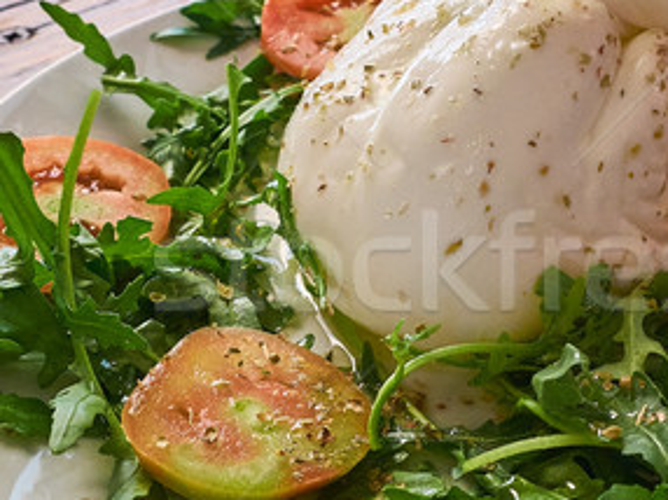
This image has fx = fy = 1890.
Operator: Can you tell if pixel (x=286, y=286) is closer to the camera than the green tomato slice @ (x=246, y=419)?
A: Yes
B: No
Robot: B
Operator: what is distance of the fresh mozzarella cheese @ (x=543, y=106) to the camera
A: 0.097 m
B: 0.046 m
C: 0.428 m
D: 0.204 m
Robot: C
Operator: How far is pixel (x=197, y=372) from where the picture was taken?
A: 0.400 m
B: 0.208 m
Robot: A
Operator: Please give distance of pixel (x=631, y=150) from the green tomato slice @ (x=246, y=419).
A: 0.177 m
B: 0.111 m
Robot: B
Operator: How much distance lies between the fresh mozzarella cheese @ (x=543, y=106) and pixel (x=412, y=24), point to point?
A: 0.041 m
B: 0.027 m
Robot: A
